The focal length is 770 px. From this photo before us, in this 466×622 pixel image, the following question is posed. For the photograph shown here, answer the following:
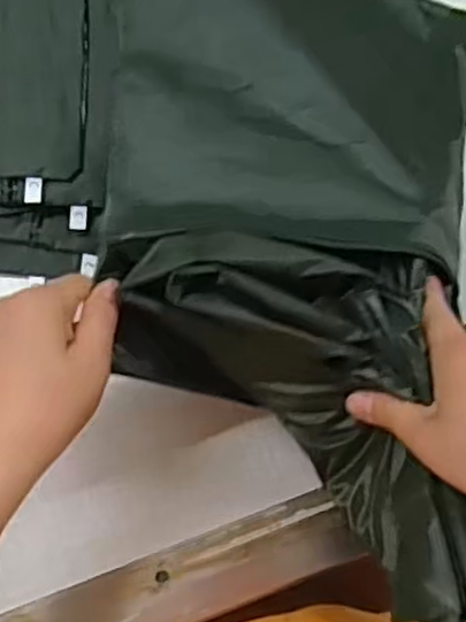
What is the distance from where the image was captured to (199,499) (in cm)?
48.5

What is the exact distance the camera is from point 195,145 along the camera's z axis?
0.418 metres

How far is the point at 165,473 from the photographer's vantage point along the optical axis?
48.8cm

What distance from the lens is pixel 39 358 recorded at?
13.41 inches

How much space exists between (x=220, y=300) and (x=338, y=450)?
0.116 meters

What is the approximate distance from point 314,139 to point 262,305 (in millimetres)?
105

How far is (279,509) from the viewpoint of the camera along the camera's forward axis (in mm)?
480

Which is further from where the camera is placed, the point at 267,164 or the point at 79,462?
the point at 79,462

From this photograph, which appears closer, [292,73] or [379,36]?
[292,73]

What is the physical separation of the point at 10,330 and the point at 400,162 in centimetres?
23.1

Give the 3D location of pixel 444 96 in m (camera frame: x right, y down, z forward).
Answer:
(0.133, -0.135, 0.509)

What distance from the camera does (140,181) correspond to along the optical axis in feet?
1.343

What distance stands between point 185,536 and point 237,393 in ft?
0.373

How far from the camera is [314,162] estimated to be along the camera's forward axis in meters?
0.425

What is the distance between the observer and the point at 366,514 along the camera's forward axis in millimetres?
416

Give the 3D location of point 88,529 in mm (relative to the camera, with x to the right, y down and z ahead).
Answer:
(-91, 138, 471)

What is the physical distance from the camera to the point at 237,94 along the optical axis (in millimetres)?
427

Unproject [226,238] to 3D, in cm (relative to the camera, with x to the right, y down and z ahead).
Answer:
(-0.4, -3.7, 40.4)

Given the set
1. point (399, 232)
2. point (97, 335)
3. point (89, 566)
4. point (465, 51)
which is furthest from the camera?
point (465, 51)

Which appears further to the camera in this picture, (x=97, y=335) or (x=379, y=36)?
(x=379, y=36)

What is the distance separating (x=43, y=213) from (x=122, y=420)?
145 mm

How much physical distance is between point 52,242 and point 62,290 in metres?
0.150

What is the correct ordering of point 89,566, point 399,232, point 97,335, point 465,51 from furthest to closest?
point 465,51, point 89,566, point 399,232, point 97,335
